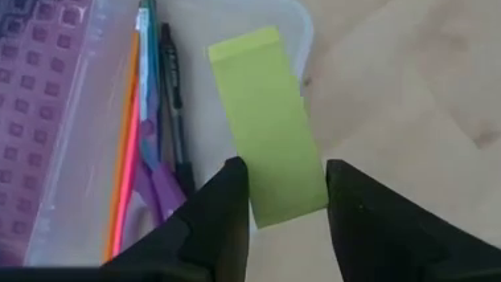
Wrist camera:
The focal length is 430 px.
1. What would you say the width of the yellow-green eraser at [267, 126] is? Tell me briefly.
Something like 0.019 m.
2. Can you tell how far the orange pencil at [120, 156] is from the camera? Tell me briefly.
About 0.270 m.
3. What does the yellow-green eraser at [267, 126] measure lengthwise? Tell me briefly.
Somewhere around 0.048 m.
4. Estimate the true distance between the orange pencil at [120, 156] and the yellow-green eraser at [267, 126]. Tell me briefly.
0.186 m or so.
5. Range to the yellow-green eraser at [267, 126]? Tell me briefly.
Around 0.107 m.
